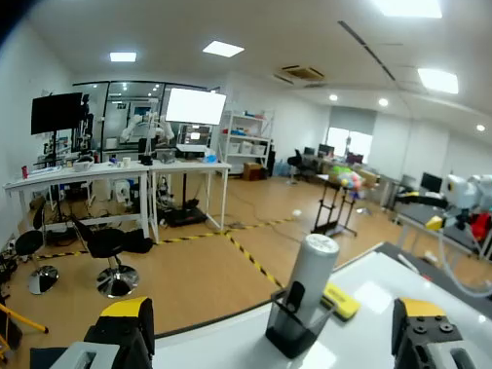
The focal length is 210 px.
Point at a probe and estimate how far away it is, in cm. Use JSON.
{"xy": [311, 271], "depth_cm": 23.7}
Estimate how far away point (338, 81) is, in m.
3.553
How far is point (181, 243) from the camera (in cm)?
185.5
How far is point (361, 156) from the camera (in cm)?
479.5
